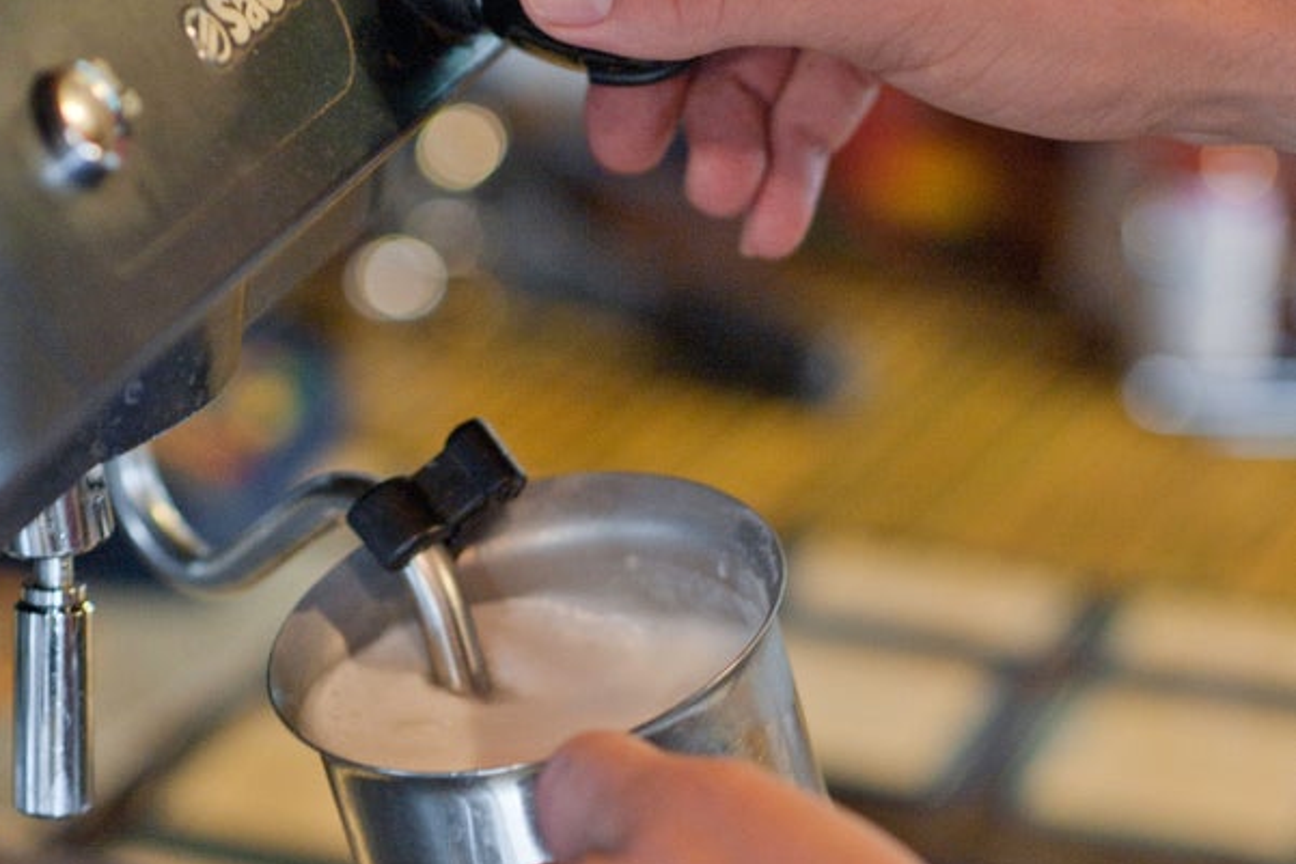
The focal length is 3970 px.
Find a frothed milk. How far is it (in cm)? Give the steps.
Position in the image: (527, 675)
Endpoints: (300, 729), (747, 636)
Size in pixels = √((747 − 300)² + (729 − 636)²) = 457 px
True size ≈ 8.3 cm
Depth = focal length × true size / size in pixels = 3970 × 8.3 / 457 = 72.1 cm
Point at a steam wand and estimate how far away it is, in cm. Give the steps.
Position in the image: (378, 524)
Endpoints: (117, 513), (466, 541)
Size in pixels = √((466 − 117)² + (541 − 513)²) = 350 px
True size ≈ 6.4 cm
Depth = focal length × true size / size in pixels = 3970 × 6.4 / 350 = 72.6 cm
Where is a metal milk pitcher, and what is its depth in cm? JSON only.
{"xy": [494, 806], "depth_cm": 66.9}
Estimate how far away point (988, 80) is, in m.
0.814
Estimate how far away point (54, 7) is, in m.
0.646
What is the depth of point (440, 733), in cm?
70.8
